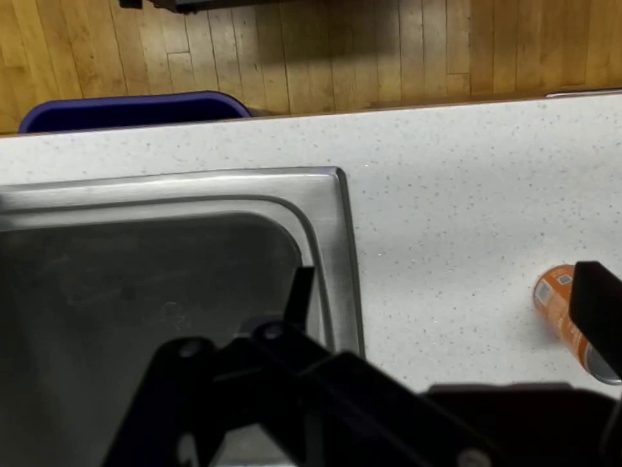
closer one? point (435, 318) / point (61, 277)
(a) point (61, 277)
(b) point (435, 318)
b

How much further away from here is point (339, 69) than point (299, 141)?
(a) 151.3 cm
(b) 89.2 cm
b

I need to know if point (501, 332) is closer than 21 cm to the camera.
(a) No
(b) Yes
a

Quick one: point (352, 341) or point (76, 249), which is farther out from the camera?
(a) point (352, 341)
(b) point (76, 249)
b

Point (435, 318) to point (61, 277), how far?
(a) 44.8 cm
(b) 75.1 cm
a

